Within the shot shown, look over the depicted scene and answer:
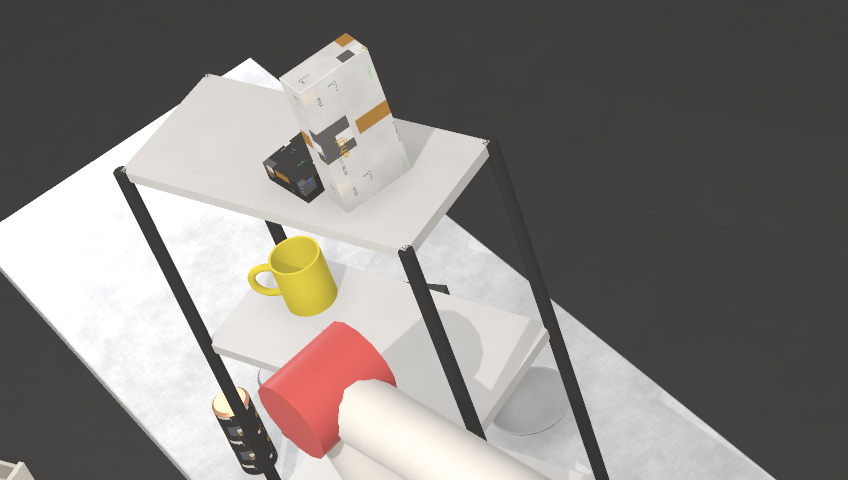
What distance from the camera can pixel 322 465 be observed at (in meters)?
2.937

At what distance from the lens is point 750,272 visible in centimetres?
428.6

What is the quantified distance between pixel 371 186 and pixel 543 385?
0.677 metres

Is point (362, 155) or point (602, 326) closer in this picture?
point (362, 155)

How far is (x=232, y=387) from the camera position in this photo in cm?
277.0

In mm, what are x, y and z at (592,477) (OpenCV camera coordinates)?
(219, 308, 2798)

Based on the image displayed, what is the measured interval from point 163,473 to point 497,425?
1.575 metres

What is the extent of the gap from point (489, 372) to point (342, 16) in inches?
109.64

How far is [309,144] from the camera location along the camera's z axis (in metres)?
2.318

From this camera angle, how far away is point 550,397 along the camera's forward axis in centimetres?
292.9

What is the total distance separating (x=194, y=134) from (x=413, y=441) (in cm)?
47.9

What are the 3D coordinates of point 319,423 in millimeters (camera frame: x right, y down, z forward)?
(-113, 198, 2328)

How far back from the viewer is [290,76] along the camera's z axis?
2.259 meters

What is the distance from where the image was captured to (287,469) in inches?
116.90

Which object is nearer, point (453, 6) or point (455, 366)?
point (455, 366)

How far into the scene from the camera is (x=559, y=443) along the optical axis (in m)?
2.873
